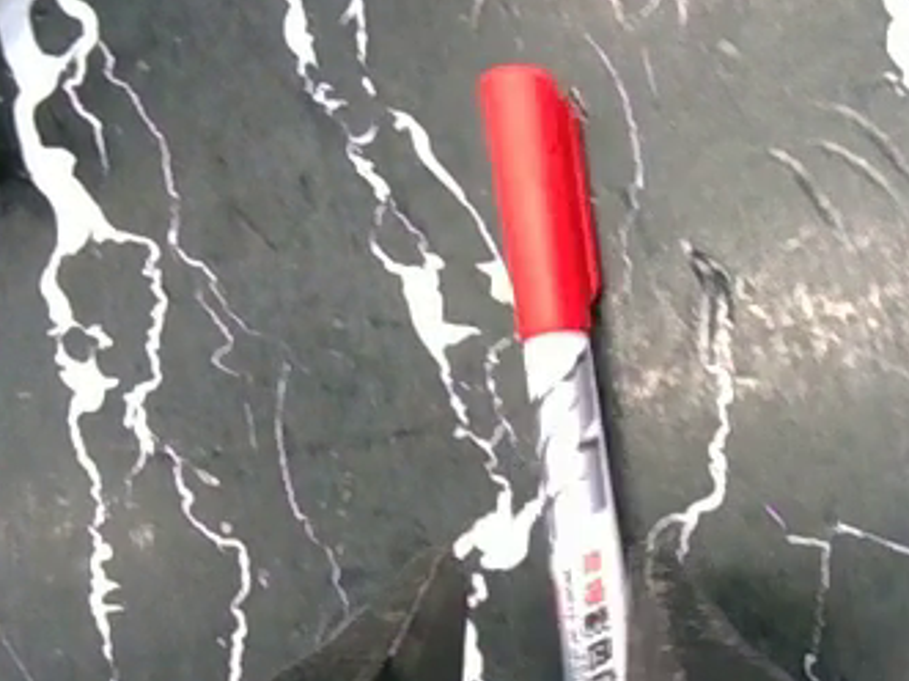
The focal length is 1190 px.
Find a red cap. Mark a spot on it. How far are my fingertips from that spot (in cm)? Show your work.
Where the fingertips would meet: at (540, 579), depth ≈ 14.9 cm
Red cap: at (525, 108), depth ≈ 18.0 cm
Forward = object depth - fingertip depth = 18.0 - 14.9 = 3.1 cm
Right of the fingertips ≈ -0.4 cm
Down from the fingertips ≈ -6.7 cm
Distance = sqrt(forward^2 + right^2 + down^2) = sqrt(3.1^2 + (-0.4)^2 + (-6.7)^2) = 7.4 cm
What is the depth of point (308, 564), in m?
0.198
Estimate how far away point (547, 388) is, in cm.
17.8
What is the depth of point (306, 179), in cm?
20.0
